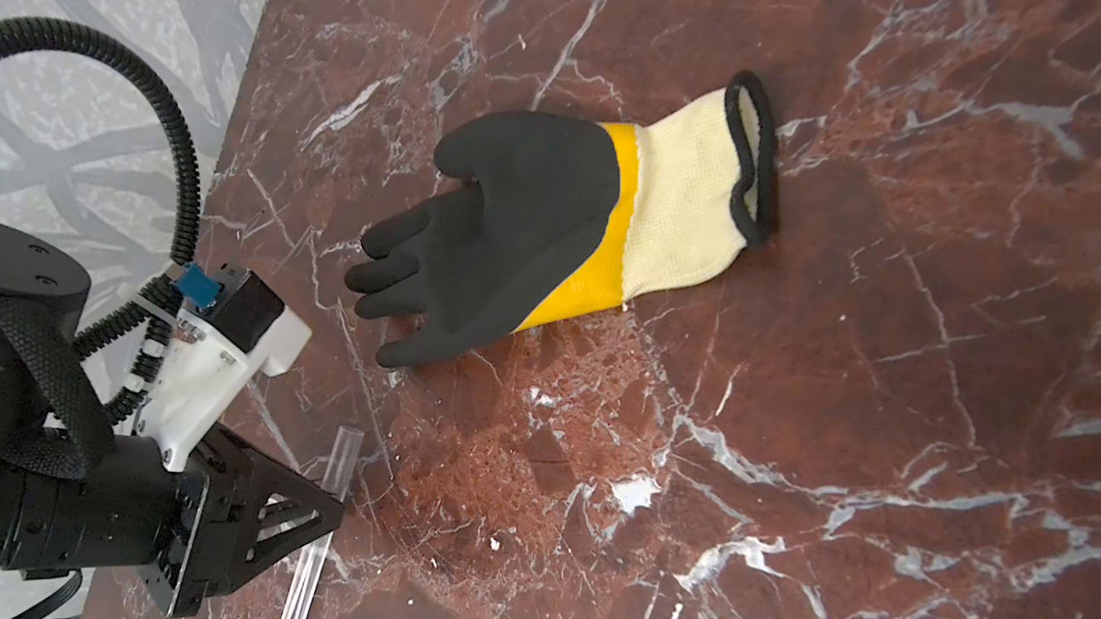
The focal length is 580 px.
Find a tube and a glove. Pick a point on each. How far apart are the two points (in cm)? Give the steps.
Tube: pixel (344, 454), depth ≈ 36.6 cm
Glove: pixel (591, 213), depth ≈ 26.7 cm
Difference in the image plane ≈ 17.9 cm
Depth difference = 36.6 − 26.7 = 9.9 cm
Distance = √(difference in the image plane² + depth difference²) = √(17.9² + 9.9²) = 20.5 cm
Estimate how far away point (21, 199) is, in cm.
54.3
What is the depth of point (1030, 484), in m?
0.171
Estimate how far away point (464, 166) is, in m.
0.322
